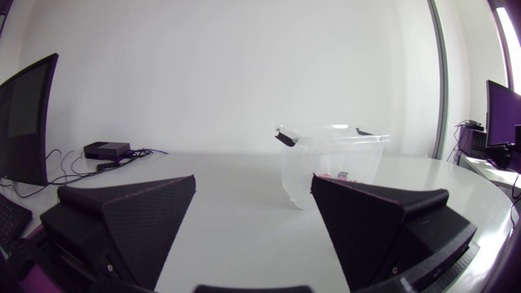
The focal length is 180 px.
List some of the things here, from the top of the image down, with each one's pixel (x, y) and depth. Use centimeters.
1. clear plastic bin: [339, 151]; 35.9 cm
2. black box: [114, 151]; 62.2 cm

